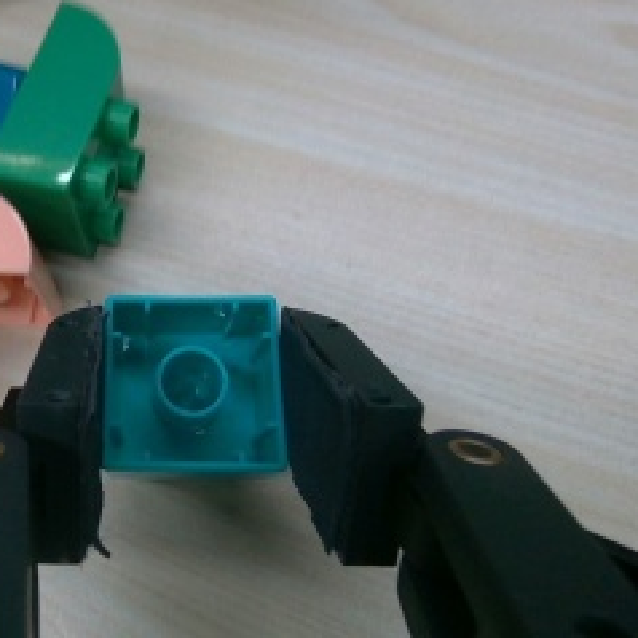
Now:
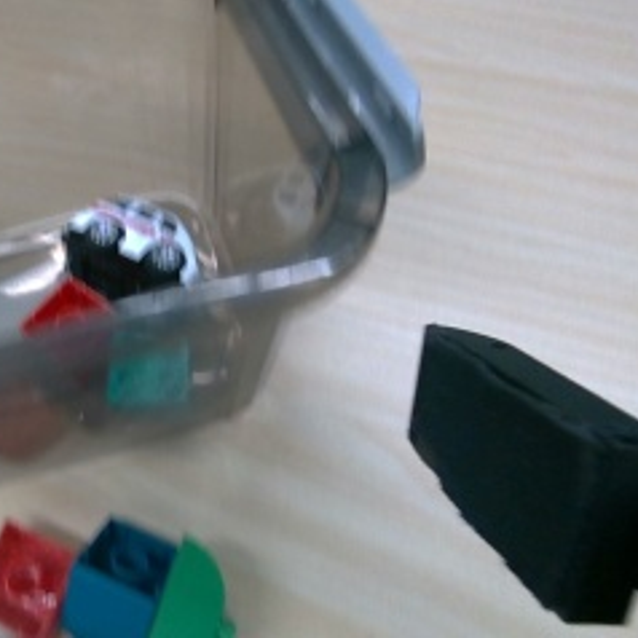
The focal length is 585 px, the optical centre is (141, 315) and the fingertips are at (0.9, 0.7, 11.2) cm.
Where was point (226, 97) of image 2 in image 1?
out of view
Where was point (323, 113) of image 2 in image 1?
out of view
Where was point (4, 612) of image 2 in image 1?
out of view
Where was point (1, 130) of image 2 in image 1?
out of view
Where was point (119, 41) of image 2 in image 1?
out of view
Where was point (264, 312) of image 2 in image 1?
out of view
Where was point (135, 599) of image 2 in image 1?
out of view
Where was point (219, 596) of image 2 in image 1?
[114, 63]
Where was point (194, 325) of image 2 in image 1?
out of view
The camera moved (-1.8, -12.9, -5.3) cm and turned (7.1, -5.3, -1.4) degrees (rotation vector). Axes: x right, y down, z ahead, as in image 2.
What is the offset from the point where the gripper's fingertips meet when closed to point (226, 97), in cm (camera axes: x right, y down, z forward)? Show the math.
Same point in image 1: out of view, so can't triangulate
Estimated depth ~ 22.1 cm
Right of the camera = (x - centre x) * depth / focal length = (226 - 141) * 22.1 / 585 = 3.2 cm
Down from the camera = (y - centre y) * depth / focal length = (97 - 315) * 22.1 / 585 = -8.2 cm
From the fingertips = (right, down, depth) - fingertips = (3.2, -8.2, 22.1) - (0.9, 0.7, 11.2) = (2.3, -8.9, 10.9) cm
Between the fingers? no
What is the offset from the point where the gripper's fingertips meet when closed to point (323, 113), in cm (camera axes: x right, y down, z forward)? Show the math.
Same point in image 1: out of view, so can't triangulate
Estimated depth ~ 14.5 cm
Right of the camera = (x - centre x) * depth / focal length = (323 - 141) * 14.5 / 585 = 4.5 cm
Down from the camera = (y - centre y) * depth / focal length = (113 - 315) * 14.5 / 585 = -5.0 cm
From the fingertips = (right, down, depth) - fingertips = (4.5, -5.0, 14.5) - (0.9, 0.7, 11.2) = (3.6, -5.7, 3.3) cm
Between the fingers? no
